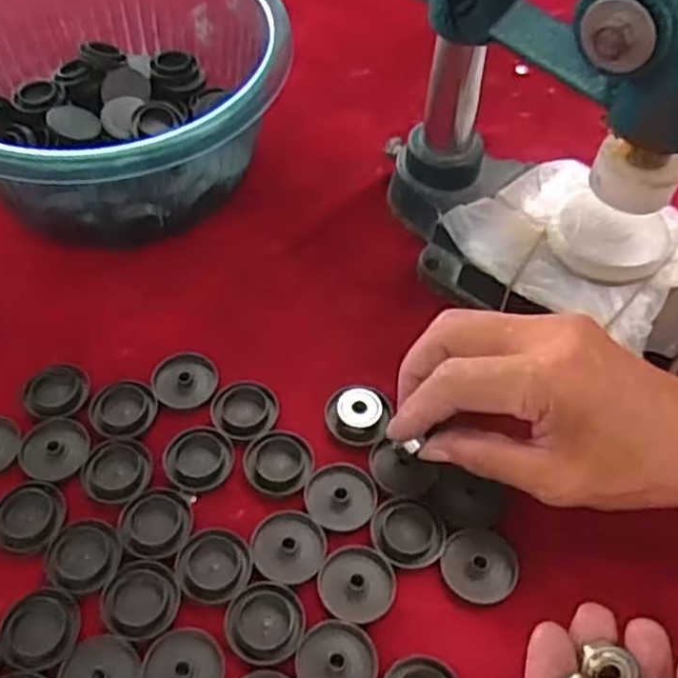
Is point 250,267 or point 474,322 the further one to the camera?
point 250,267

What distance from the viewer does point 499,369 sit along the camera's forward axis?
0.293m

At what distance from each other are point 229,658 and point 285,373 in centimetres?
14.6

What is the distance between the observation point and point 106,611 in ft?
1.001

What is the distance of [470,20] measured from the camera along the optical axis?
0.343 m

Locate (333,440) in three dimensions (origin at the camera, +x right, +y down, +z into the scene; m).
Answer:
(-0.003, 0.050, 0.360)

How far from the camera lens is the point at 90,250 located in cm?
42.3

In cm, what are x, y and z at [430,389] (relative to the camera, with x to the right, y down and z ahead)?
(3.8, 2.1, 31.0)

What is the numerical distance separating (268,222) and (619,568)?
10.61 inches

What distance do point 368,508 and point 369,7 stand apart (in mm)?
414

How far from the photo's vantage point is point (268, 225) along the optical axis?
0.447m

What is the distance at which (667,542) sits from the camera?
0.337 metres

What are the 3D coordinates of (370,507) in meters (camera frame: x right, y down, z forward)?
(0.015, 0.078, 0.339)

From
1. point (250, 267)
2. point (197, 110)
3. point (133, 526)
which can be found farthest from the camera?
point (197, 110)

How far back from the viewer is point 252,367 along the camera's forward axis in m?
0.389

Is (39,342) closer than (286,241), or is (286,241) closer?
(39,342)

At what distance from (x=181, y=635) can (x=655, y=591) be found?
8.11 inches

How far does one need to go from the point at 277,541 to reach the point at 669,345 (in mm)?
214

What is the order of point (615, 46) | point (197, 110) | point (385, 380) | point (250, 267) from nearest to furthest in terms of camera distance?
point (615, 46)
point (385, 380)
point (250, 267)
point (197, 110)

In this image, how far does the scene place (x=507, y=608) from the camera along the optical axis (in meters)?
0.316

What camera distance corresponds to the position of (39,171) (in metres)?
0.353

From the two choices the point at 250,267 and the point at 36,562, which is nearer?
the point at 36,562

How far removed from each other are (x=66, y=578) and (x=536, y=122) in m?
0.417
